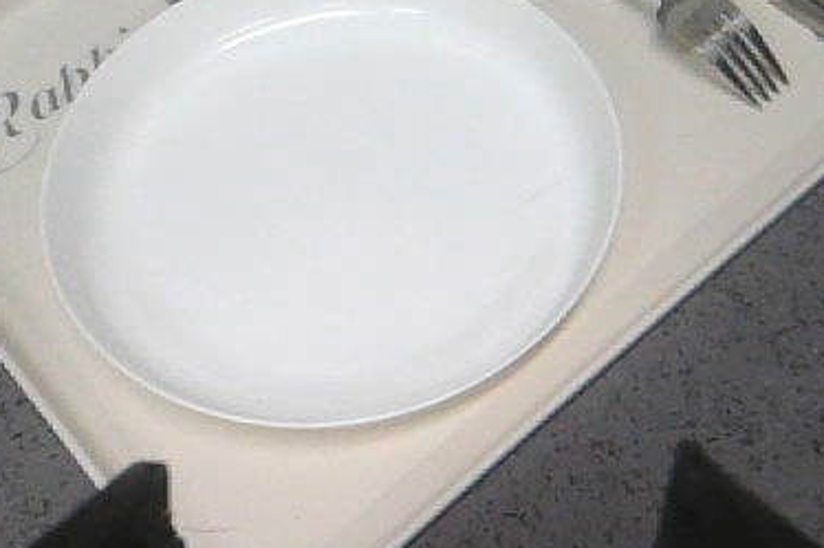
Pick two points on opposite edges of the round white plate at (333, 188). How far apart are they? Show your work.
Physical span ~ 18.2 cm
Edge pixels: (45, 191), (620, 191)
Span in pixels = 620 - 45 = 575 px
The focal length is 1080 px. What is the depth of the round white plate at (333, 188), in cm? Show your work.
Distance from the camera = focal length * physical span / span in pixels = 1080 * 18.2 / 575 = 34.2 cm
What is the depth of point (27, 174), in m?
0.372
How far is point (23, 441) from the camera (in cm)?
32.2
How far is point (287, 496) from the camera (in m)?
0.306
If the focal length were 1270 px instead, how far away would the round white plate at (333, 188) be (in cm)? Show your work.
Distance from the camera = focal length * physical span / span in pixels = 1270 * 18.2 / 575 = 40.2 cm
